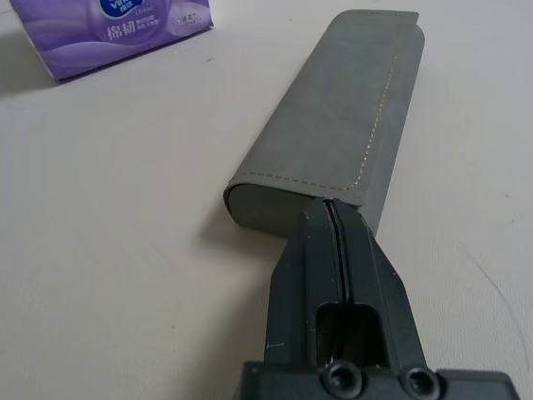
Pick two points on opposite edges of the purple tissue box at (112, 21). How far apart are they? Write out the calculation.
True size ≈ 12.1 cm
Edges: (22, 21), (211, 21)
Apparent size = 211 - 22 = 189 px
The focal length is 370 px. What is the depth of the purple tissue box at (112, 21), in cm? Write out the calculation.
Distance from the camera = focal length × true size / apparent size = 370 × 12.1 / 189 = 23.7 cm
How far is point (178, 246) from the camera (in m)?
0.16
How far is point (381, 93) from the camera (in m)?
0.18
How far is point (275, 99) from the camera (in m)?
0.22
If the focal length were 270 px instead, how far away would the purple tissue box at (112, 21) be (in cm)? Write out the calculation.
Distance from the camera = focal length × true size / apparent size = 270 × 12.1 / 189 = 17.3 cm
